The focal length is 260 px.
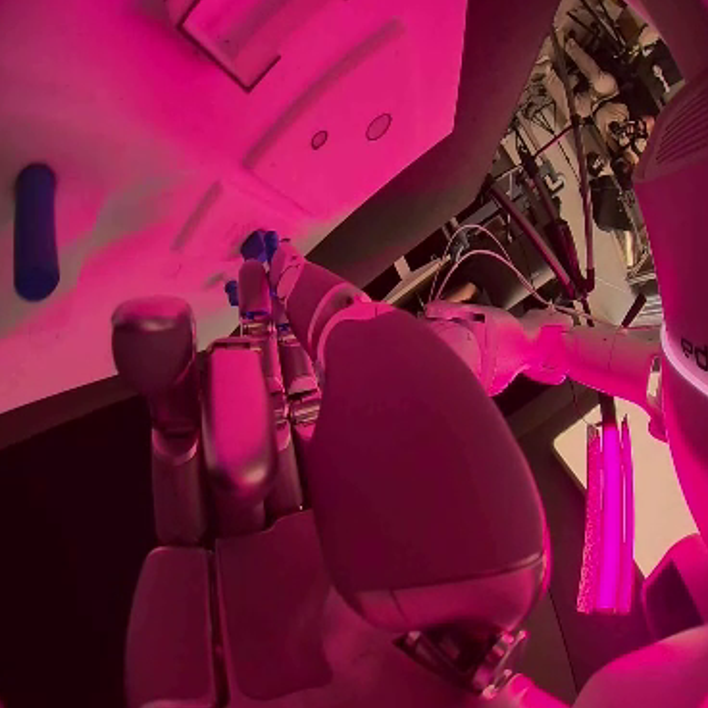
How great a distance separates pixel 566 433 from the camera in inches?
81.57

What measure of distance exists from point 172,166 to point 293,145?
7.2 cm

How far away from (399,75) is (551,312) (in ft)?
1.57

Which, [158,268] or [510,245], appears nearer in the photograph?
[158,268]

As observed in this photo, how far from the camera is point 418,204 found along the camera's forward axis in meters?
0.40

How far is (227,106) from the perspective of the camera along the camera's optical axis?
0.09 m

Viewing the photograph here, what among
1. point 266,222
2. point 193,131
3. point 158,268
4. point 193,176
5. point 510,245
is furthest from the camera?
point 510,245

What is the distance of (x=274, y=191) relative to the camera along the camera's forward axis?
16.7 centimetres

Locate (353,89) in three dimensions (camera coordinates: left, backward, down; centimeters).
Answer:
(0.0, -12.2, -12.5)

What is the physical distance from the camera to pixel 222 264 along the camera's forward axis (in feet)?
0.65

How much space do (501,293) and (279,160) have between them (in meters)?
1.63

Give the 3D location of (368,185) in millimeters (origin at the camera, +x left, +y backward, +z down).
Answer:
(-15, -242, -138)

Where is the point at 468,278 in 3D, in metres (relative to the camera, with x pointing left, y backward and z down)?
(-0.770, -1.611, -0.408)

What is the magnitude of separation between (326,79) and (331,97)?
11 millimetres

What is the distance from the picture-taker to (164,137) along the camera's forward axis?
0.08 m

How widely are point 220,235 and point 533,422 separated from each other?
3408 mm

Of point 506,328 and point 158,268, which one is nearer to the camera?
point 158,268

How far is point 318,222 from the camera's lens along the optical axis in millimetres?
250

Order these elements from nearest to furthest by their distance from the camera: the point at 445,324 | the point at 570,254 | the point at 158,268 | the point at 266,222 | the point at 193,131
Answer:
the point at 193,131
the point at 158,268
the point at 266,222
the point at 445,324
the point at 570,254

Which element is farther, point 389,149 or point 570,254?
point 570,254

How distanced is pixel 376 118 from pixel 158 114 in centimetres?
14.0

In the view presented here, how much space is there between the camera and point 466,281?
5.251 ft

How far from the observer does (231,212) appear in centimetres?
15.6
